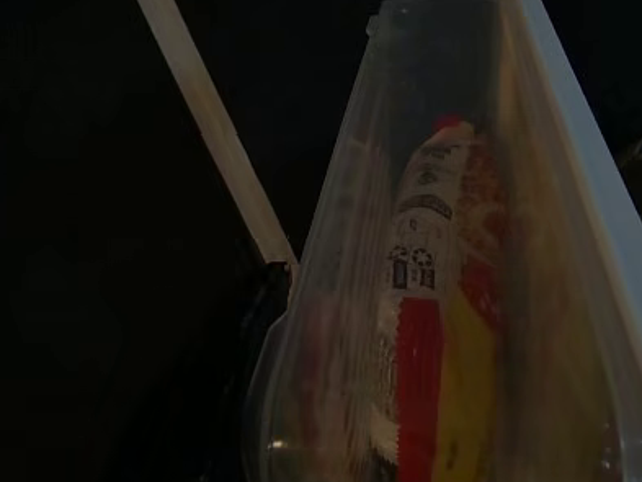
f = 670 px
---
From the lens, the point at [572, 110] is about 13.6 centimeters away.
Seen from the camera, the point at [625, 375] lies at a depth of 7.4 centimeters.
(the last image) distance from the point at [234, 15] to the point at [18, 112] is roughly 21.8 centimeters
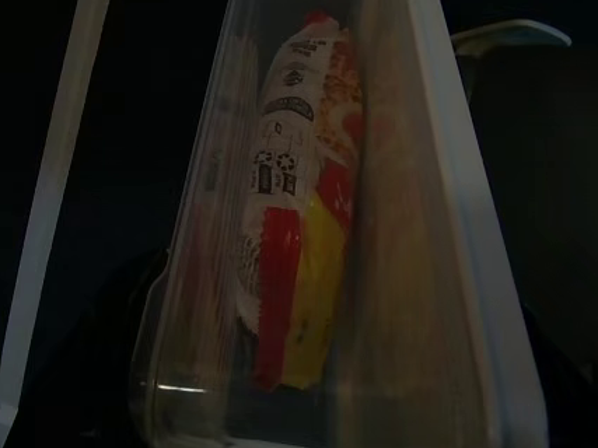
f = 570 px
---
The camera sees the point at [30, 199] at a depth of 58.3 centimeters.
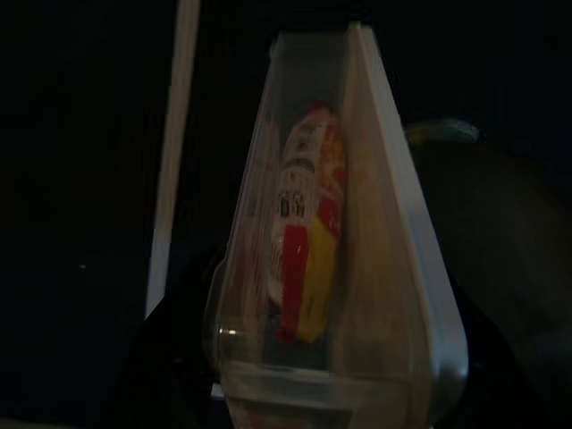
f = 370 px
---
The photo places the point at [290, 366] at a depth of 7.9 centimeters.
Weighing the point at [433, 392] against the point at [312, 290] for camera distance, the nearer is the point at [433, 392].
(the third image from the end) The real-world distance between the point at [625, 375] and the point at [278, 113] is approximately 55.4 centimeters.
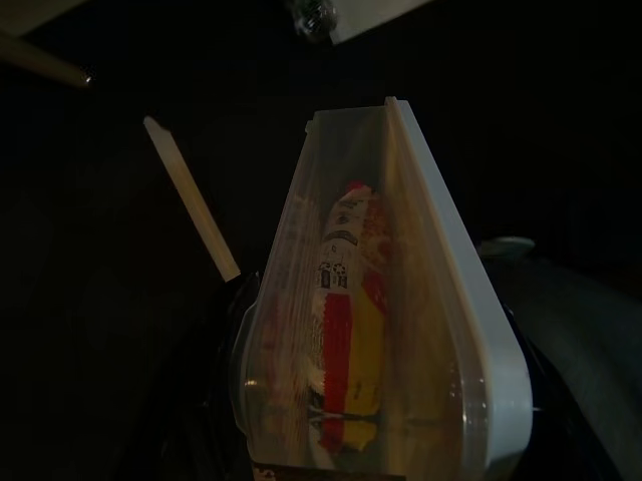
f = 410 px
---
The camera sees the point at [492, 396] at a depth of 6.3 centimeters.
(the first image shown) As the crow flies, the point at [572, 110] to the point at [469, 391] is 6.8 centimeters.
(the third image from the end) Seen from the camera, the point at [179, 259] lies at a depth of 10.0 centimeters.
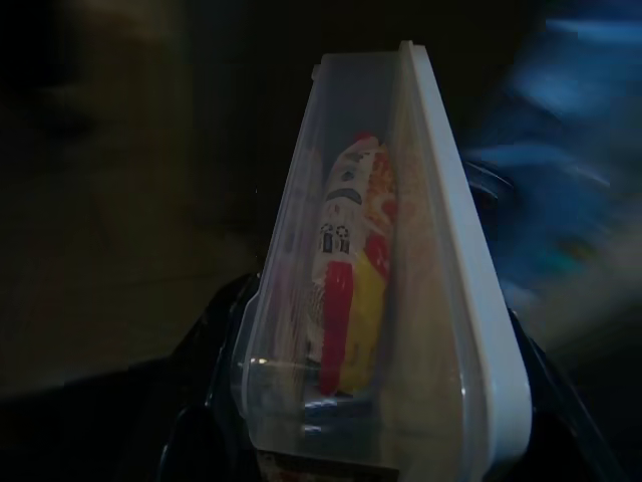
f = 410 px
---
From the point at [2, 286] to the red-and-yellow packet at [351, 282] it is 106.8 centimeters.
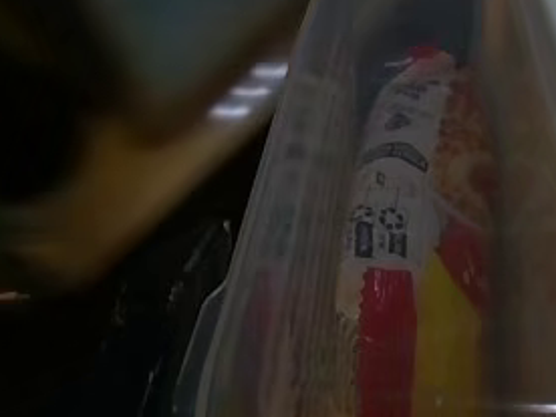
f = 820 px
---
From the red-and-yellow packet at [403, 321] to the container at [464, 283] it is 1.3 centimeters.
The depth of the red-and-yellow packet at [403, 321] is 9.7 centimeters.
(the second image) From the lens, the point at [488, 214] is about 8.5 centimeters away.
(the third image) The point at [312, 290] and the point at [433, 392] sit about 4.0 centimeters from each other.
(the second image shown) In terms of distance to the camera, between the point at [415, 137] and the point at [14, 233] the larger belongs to the point at [14, 233].
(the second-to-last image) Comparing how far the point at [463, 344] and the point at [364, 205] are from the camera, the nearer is the point at [463, 344].
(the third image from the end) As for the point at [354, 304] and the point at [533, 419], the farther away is the point at [354, 304].
